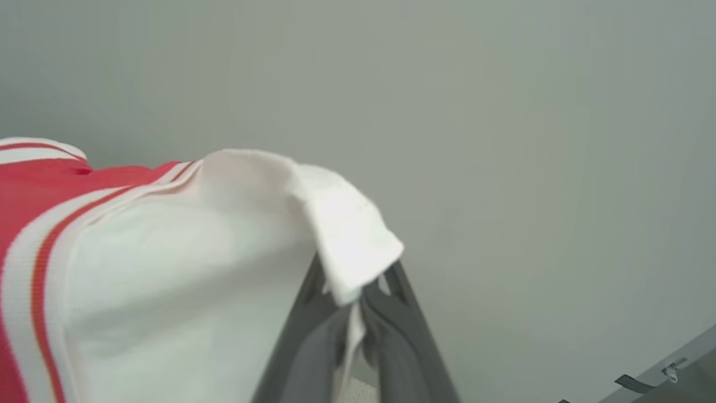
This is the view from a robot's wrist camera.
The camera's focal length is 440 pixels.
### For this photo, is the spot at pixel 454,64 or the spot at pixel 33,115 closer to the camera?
the spot at pixel 454,64

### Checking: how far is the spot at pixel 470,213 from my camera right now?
49.8 cm

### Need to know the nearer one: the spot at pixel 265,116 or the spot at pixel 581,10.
the spot at pixel 581,10

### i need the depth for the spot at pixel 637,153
41.0 cm

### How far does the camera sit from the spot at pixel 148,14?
46.5 cm

